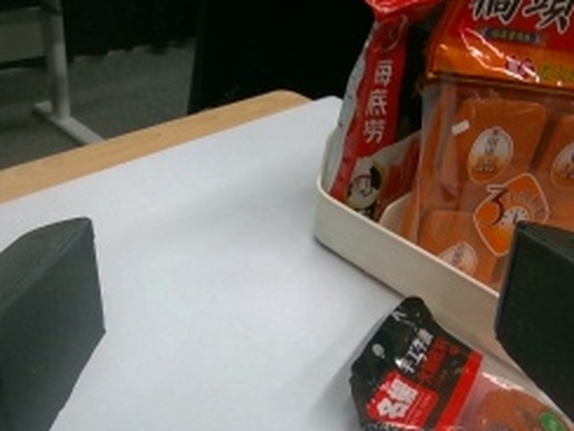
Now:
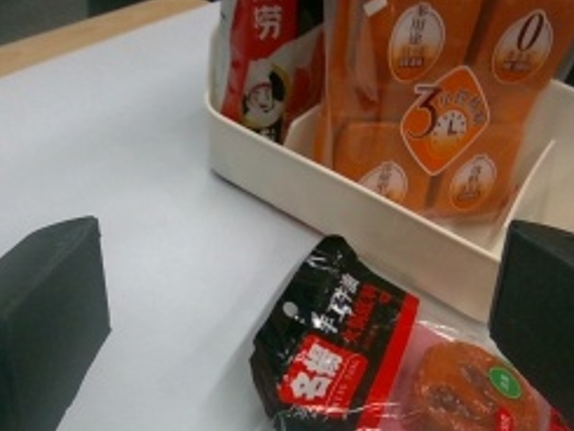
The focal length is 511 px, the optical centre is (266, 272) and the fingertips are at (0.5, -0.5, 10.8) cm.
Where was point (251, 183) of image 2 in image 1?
[348, 251]
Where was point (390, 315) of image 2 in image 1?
[457, 364]
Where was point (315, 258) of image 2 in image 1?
[398, 313]
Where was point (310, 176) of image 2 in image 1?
[397, 249]
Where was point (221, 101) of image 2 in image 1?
[330, 186]
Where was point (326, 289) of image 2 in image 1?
[406, 338]
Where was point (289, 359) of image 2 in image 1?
[376, 387]
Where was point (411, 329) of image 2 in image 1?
[475, 376]
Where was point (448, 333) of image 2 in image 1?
[505, 383]
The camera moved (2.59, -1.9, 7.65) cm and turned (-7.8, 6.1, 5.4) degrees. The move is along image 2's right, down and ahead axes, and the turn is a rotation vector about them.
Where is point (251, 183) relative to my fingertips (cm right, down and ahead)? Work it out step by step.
Same point in image 1: (348, 251)
Lens distortion: small
With the camera's turn undone = (348, 251) rotated by (7.8, -6.1, -5.4) degrees = (288, 176)
Shift in x = 288 - 251 = 37 px
Pixels from centre = 288 - 266 = 22 px
Depth = (focal length * move right - pixels from centre * move ahead) / shift = (511 * 2.59 - 22 * 7.65) / 37 = (1323.49 - 168.3) / 37 = 1155.19 / 37 = 31.2 cm
Right of the camera = (x - centre x) * depth / focal length = (251 - 266) * 31.2 / 511 = -0.9 cm
Down from the camera = (y - centre y) * depth / focal length = (183 - 272) * 31.2 / 511 = -5.4 cm
From the fingertips = (right, down, depth) - fingertips = (-0.9, -5.4, 31.2) - (0.5, -0.5, 10.8) = (-1.4, -4.9, 20.4) cm
Would the fingertips close on that exact spot? no
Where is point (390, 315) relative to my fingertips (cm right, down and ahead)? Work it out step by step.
Same point in image 1: (457, 364)
Lens distortion: small
With the camera's turn undone = (457, 364) rotated by (7.8, -6.1, -5.4) degrees = (399, 277)
Shift in y = 277 - 315 = -38 px
Pixels from centre = 277 - 272 = 5 px
Depth = (focal length * move down - pixels from centre * move ahead) / shift = (511 * (-1.9) - 5 * 7.65) / (-38) = (-970.9 - 38.25) / (-38) = -1009.15 / (-38) = 26.6 cm
Right of the camera = (x - centre x) * depth / focal length = (390 - 266) * 26.6 / 511 = 6.5 cm
Down from the camera = (y - centre y) * depth / focal length = (315 - 272) * 26.6 / 511 = 2.2 cm
From the fingertips = (right, down, depth) - fingertips = (6.5, 2.2, 26.6) - (0.5, -0.5, 10.8) = (6.0, 2.7, 15.8) cm
Would the fingertips close on that exact spot? no
